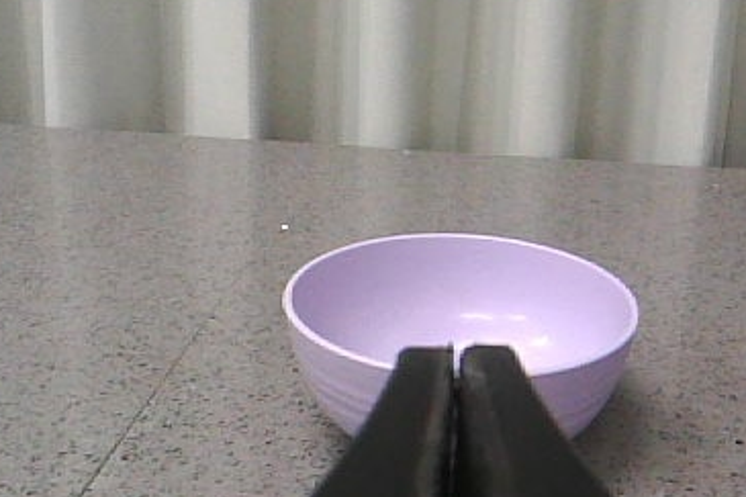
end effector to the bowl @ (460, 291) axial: 286 millimeters
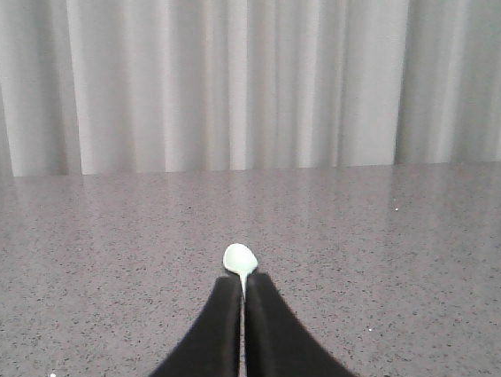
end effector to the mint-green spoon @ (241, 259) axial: 264 millimeters
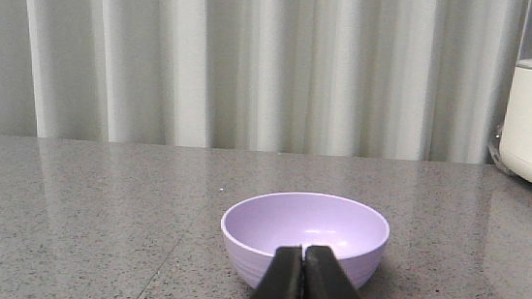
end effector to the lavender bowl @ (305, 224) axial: 284 millimeters
